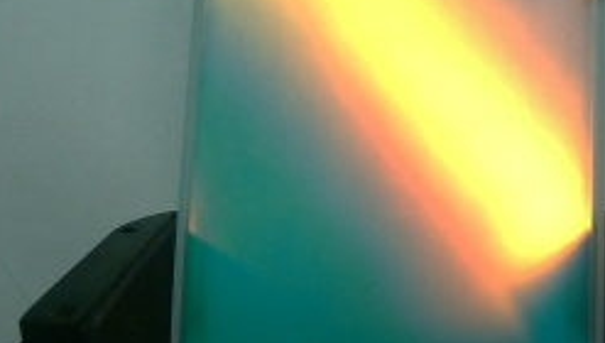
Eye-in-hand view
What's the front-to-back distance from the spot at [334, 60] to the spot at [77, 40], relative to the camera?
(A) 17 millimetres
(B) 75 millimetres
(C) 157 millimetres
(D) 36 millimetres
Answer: (B) 75 millimetres
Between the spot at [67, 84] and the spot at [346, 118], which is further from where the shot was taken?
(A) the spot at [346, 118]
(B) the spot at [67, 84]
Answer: (B) the spot at [67, 84]
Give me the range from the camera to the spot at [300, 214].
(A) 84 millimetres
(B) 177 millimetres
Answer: (A) 84 millimetres
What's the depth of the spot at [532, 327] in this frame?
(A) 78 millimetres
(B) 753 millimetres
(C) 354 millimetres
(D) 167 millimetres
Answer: (A) 78 millimetres
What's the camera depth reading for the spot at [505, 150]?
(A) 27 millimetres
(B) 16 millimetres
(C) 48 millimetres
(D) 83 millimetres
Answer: (D) 83 millimetres
